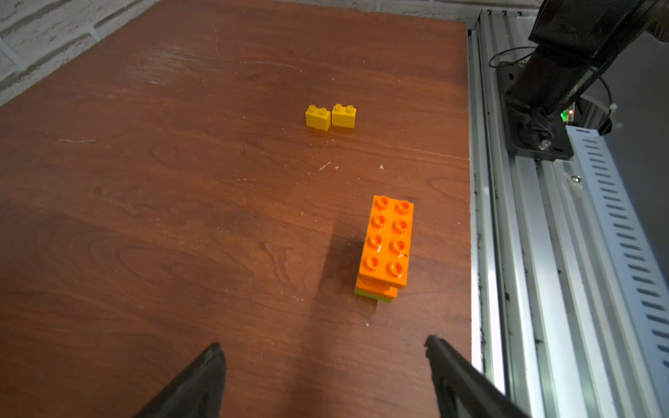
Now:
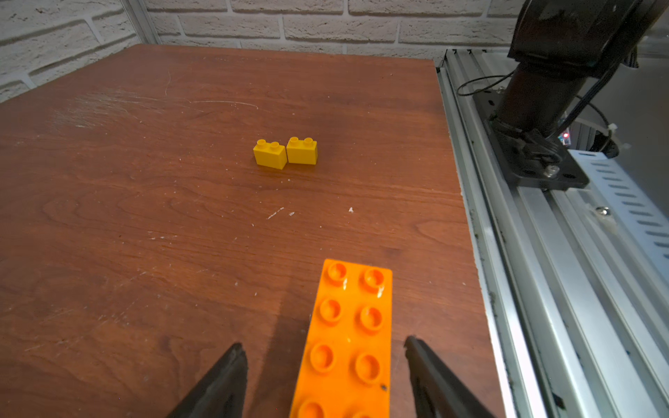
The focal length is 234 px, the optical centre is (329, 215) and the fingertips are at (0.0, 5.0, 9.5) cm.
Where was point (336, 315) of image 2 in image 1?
[382, 222]
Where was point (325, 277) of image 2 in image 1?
[375, 204]
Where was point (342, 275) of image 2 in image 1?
[385, 203]
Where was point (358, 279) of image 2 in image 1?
[394, 206]
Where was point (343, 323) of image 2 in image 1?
[385, 227]
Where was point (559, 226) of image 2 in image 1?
[539, 188]
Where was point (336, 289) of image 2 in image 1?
[382, 211]
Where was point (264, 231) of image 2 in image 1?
[317, 179]
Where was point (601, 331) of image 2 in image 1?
[545, 259]
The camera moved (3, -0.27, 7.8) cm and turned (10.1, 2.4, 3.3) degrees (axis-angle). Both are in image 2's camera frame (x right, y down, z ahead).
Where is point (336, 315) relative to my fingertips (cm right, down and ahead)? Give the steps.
In image 1: (382, 222)
Lens distortion: small, but non-square pixels can throw off triangulation
Depth by eye ~ 9.9 cm
Right of the camera ~ 0.3 cm
Down from the camera ~ 3.9 cm
From the fingertips = (right, down, depth) - fingertips = (0.3, 3.9, 9.9) - (0.0, 5.0, 9.5) = (0.3, -1.1, 0.4) cm
Between the fingers? maybe
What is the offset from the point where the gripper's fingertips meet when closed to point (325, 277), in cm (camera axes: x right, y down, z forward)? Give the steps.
In image 1: (375, 204)
Lens distortion: small
Corrected for the turn = (375, 204) rotated by (-10.1, -2.4, -3.3) degrees = (366, 243)
Parallax in x = 366 - 325 = 41 px
Pixels from centre = 366 - 329 = 37 px
Depth = (focal length * move right - pixels from centre * move ahead) / parallax = (234 * 3 - 37 * 7.8) / 41 = (702 - 288.6) / 41 = 413.4 / 41 = 10.1 cm
Right of the camera ~ -0.1 cm
Down from the camera ~ 2.5 cm
From the fingertips = (right, down, depth) - fingertips = (-0.1, 2.5, 10.1) - (0.0, 5.0, 9.5) = (-0.1, -2.5, 0.6) cm
Between the fingers? no
